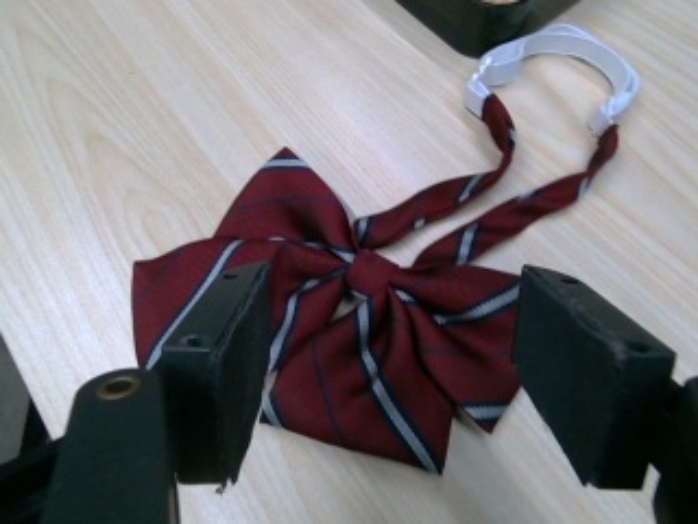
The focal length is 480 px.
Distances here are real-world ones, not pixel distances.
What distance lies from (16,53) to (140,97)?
75 mm

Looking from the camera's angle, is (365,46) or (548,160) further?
(365,46)

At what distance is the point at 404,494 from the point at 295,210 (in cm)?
10.9

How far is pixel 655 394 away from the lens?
0.07 metres

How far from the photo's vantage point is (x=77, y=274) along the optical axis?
7.48 inches

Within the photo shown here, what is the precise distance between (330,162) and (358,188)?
0.02 meters

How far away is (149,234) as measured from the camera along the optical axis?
195 millimetres

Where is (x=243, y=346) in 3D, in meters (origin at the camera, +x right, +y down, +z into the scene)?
(-0.018, 0.014, 0.081)

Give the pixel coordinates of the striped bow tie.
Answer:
[343, 328]

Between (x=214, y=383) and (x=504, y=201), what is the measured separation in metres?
0.15

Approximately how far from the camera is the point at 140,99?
0.22m

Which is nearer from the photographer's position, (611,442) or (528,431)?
(611,442)

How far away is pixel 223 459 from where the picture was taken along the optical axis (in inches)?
2.84

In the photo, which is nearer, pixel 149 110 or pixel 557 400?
pixel 557 400

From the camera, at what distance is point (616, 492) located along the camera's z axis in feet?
0.51

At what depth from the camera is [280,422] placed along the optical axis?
0.16 meters

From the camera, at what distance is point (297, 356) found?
162 millimetres

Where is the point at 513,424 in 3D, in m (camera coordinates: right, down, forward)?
(0.057, 0.056, 0.164)
